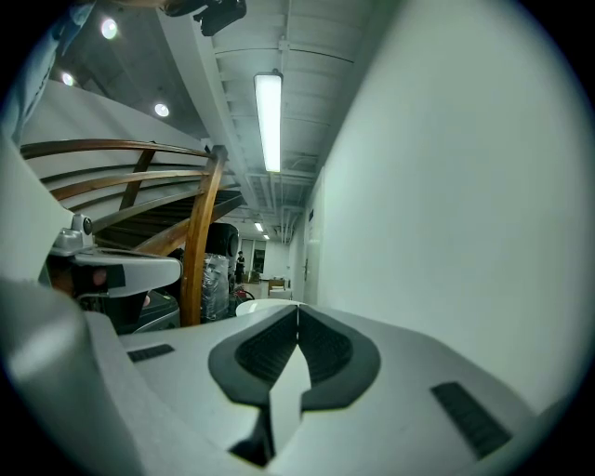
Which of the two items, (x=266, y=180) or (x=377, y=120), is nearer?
(x=377, y=120)

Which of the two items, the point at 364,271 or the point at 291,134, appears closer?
the point at 364,271

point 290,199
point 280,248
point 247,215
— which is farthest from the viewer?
point 280,248

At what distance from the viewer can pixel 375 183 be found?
477mm

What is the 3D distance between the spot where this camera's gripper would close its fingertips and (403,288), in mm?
362

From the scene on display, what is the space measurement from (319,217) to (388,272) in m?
0.975

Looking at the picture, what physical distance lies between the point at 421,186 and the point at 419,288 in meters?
0.250

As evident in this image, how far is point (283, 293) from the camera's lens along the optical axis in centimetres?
331.6

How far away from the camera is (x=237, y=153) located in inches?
54.02

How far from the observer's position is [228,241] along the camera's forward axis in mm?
2086

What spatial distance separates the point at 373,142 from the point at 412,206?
0.351 m

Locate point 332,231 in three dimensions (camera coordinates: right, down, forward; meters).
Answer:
(0.231, -0.038, 0.929)

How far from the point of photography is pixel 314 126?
112.9 cm

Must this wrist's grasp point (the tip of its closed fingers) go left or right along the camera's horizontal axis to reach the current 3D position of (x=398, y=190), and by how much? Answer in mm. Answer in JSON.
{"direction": "right", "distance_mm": 307}

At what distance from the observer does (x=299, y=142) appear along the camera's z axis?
4.409 feet

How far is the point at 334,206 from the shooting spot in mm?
924

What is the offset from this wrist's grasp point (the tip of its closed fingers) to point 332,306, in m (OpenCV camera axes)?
(0.213, 0.368, 0.674)

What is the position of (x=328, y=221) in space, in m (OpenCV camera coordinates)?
(0.226, -0.111, 1.019)

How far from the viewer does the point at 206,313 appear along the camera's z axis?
123.1 centimetres

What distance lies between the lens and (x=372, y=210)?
1.619 feet

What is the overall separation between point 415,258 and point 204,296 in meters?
1.685

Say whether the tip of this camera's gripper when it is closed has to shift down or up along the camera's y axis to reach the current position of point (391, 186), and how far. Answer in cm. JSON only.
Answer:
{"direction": "up", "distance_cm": 21.4}

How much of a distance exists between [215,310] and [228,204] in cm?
135.8

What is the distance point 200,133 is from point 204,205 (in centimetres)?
314.0

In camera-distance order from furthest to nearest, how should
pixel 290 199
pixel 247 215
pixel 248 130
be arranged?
pixel 247 215 → pixel 290 199 → pixel 248 130

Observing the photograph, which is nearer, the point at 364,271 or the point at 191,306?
the point at 364,271

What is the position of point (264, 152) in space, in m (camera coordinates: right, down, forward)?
(-0.320, -0.797, 1.196)
